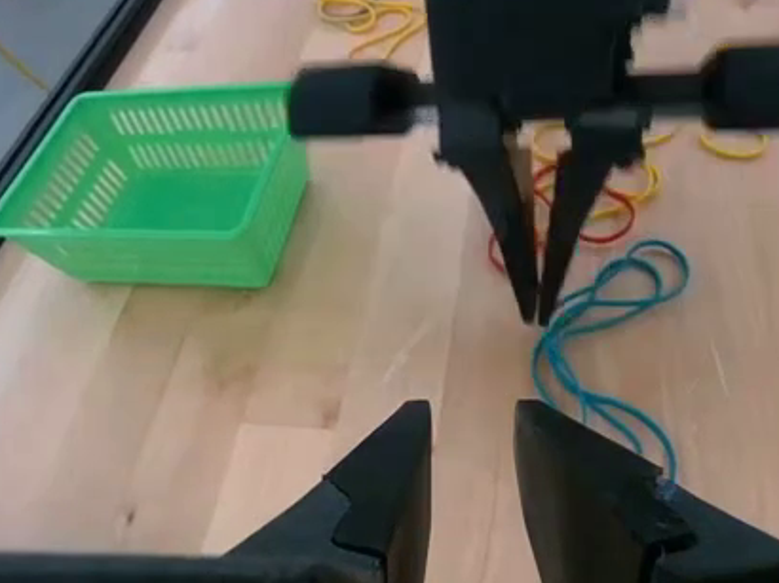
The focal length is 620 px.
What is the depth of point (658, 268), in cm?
29.5
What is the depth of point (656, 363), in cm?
26.9
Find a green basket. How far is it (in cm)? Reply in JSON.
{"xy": [152, 198], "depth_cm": 38.7}
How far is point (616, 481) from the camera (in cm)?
7.4
